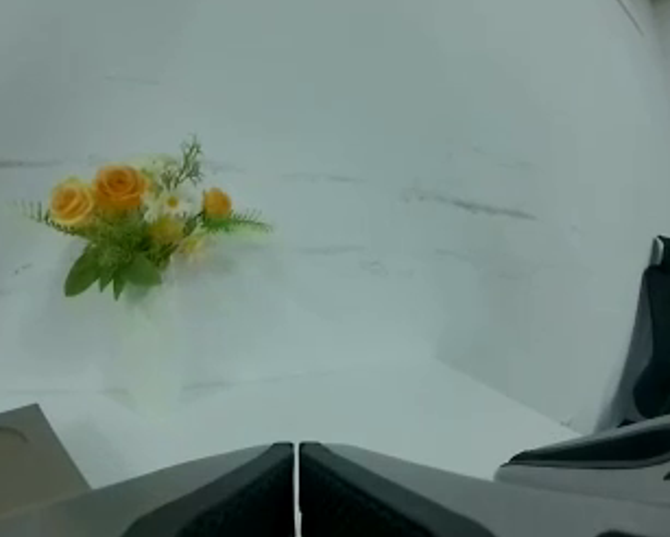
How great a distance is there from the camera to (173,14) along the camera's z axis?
1.102 feet

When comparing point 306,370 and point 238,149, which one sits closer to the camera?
point 238,149

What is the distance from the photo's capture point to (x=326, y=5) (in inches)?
16.90

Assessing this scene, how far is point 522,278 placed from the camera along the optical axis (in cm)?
73.3

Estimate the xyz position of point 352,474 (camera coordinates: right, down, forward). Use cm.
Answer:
(0.6, 5.6, 8.0)

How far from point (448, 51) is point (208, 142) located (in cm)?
47.0

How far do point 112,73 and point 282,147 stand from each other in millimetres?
238

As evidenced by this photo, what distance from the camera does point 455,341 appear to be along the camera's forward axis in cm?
64.8

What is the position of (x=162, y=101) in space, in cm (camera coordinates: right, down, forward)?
(-20.7, -21.0, 35.1)

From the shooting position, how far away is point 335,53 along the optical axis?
447 millimetres

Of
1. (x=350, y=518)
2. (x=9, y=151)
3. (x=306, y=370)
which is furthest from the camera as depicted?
(x=306, y=370)

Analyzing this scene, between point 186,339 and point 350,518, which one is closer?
point 350,518

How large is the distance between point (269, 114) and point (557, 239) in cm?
77.4

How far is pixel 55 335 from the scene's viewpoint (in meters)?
0.322

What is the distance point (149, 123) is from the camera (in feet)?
1.142

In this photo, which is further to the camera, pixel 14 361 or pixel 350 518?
pixel 14 361

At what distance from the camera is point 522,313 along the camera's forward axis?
0.755 metres

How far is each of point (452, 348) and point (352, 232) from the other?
13.27 inches

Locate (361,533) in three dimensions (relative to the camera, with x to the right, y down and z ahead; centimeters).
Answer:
(0.8, 6.9, 7.1)

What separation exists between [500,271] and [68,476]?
2.528 ft

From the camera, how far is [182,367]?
0.405 m

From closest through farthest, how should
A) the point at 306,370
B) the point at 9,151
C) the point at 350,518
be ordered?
1. the point at 350,518
2. the point at 9,151
3. the point at 306,370

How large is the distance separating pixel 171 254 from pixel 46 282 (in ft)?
0.626
